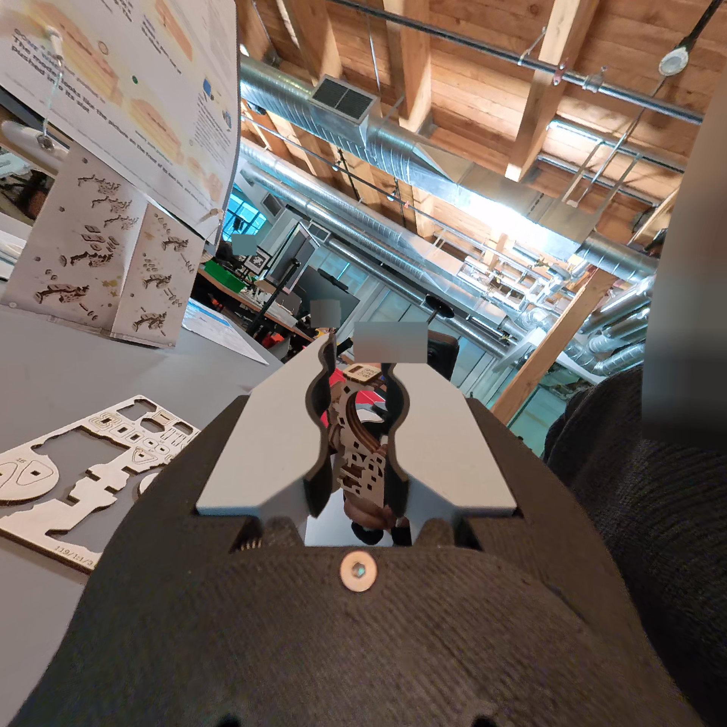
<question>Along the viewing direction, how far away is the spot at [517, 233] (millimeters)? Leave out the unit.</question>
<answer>2726</answer>
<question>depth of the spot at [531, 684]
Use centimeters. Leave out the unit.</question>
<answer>3.9</answer>
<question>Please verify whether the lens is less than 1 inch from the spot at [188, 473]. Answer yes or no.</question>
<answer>no</answer>
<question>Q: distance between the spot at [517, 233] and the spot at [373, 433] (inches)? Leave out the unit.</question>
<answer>121.6</answer>
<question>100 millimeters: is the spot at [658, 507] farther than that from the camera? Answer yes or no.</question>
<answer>yes</answer>
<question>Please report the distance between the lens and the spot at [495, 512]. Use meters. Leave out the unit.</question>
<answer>0.063</answer>
